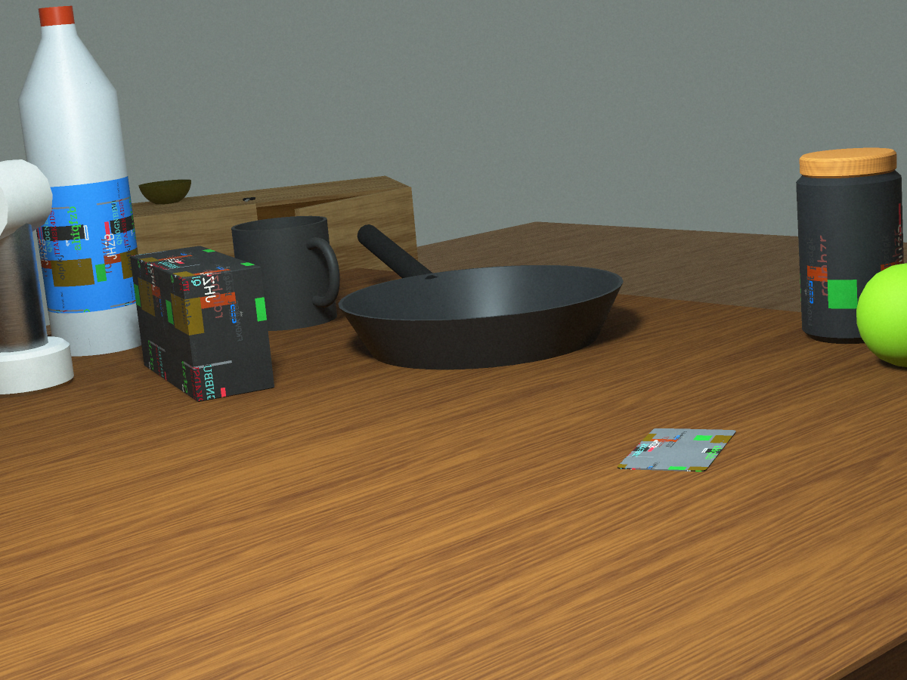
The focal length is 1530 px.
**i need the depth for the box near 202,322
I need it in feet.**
about 3.8 ft

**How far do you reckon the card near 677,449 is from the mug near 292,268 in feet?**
about 1.9 ft

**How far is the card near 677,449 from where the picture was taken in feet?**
about 3.1 ft

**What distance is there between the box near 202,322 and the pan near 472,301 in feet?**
about 1.0 ft

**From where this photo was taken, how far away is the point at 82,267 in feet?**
about 4.5 ft

